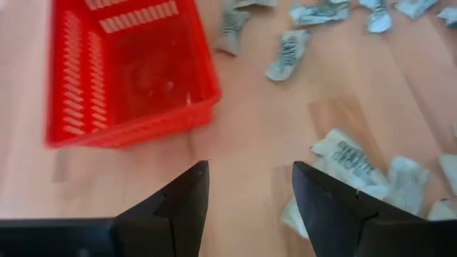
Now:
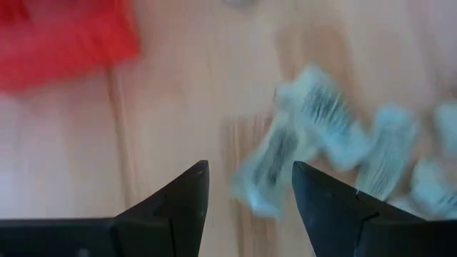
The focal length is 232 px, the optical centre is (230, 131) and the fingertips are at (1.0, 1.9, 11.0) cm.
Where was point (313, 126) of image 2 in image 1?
[342, 169]
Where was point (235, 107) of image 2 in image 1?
[281, 158]
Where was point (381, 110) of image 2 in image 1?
[395, 158]
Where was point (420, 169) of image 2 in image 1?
[435, 205]
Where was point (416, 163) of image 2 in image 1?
[432, 202]
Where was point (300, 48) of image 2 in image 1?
[327, 116]
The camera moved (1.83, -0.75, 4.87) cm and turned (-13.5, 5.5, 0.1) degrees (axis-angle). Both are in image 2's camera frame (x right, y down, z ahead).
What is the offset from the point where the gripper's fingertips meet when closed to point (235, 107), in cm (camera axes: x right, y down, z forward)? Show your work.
Match in image 1: (281, 158)
Lens distortion: small
With the camera's turn undone = (281, 158) rotated by (13.5, -5.5, -0.1) degrees = (258, 103)
Shift in x = 258 - 235 = 23 px
Pixels from centre = 258 - 230 = 28 px
Depth = (focal length * move right - pixels from centre * move ahead) / shift = (232 * 1.83 - 28 * 4.87) / 23 = (424.56 - 136.36) / 23 = 288.2 / 23 = 12.5 cm
Right of the camera = (x - centre x) * depth / focal length = (235 - 230) * 12.5 / 232 = 0.3 cm
Down from the camera = (y - centre y) * depth / focal length = (107 - 131) * 12.5 / 232 = -1.3 cm
From the fingertips = (right, down, depth) - fingertips = (0.3, -1.3, 12.5) - (1.0, 1.9, 11.0) = (-0.7, -3.2, 1.5) cm
If I closed now, would that point be between the fingertips? no
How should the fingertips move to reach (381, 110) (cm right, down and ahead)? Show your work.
Match in image 1: (395, 158)
Lens distortion: small
With the camera's turn undone = (395, 158) rotated by (13.5, -5.5, -0.1) degrees = (364, 103)
Shift in x = 364 - 381 = -17 px
Pixels from centre = 364 - 230 = 134 px
Depth = (focal length * move right - pixels from centre * move ahead) / shift = (232 * 1.83 - 134 * 4.87) / (-17) = (424.56 - 652.58) / (-17) = -228.02 / (-17) = 13.4 cm
Right of the camera = (x - centre x) * depth / focal length = (381 - 230) * 13.4 / 232 = 8.7 cm
Down from the camera = (y - centre y) * depth / focal length = (110 - 131) * 13.4 / 232 = -1.2 cm
From the fingertips = (right, down, depth) - fingertips = (8.7, -1.2, 13.4) - (1.0, 1.9, 11.0) = (7.7, -3.1, 2.4) cm
If I closed now, would that point be between the fingertips? no
